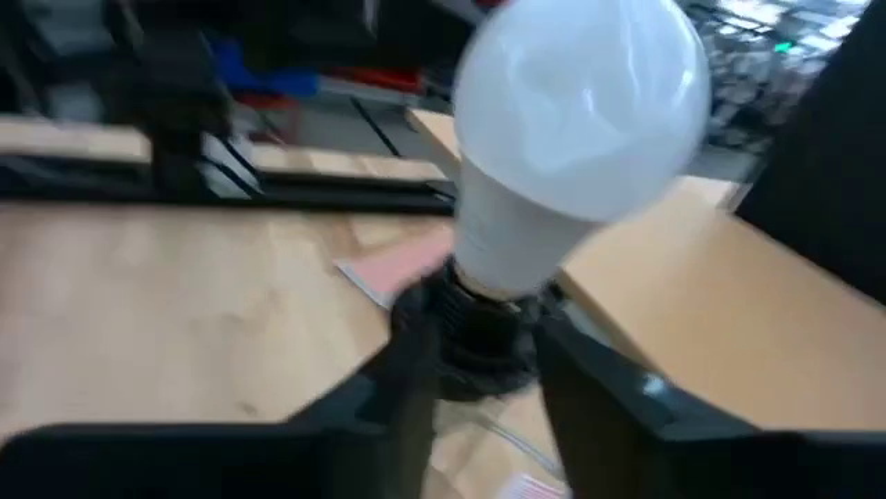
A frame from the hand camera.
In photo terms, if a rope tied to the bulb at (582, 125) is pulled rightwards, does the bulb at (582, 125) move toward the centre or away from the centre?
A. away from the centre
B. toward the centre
A
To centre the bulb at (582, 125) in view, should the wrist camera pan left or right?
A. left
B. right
B
